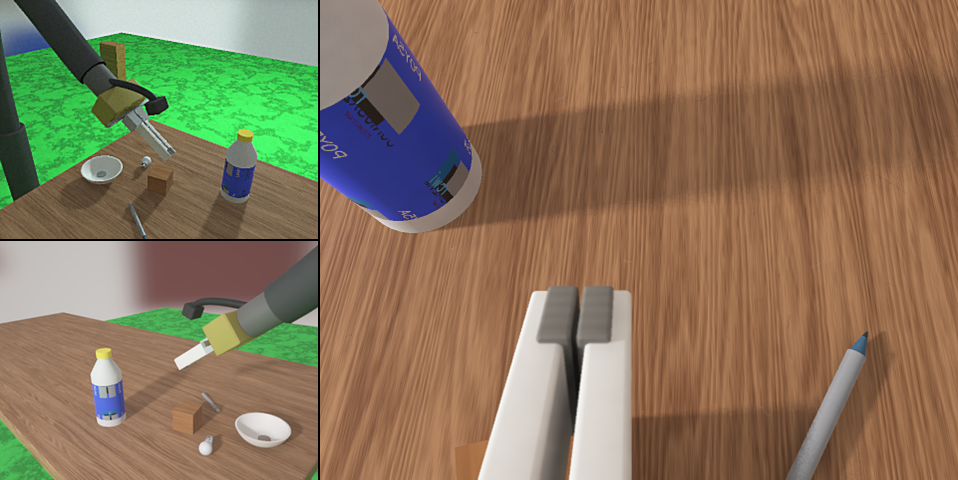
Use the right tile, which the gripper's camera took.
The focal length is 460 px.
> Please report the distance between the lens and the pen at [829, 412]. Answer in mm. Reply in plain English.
The pen at [829, 412] is at a depth of 191 mm.
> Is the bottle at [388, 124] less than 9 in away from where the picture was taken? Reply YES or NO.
YES
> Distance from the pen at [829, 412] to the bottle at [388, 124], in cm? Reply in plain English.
The segment joining the bottle at [388, 124] and the pen at [829, 412] has a length of 20.7 cm.
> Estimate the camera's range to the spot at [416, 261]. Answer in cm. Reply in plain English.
The estimated depth of the spot at [416, 261] from the camera is 23.1 cm.
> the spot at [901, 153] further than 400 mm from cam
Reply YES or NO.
NO
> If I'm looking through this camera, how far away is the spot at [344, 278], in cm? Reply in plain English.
The camera is separated from the spot at [344, 278] by 22.9 cm.
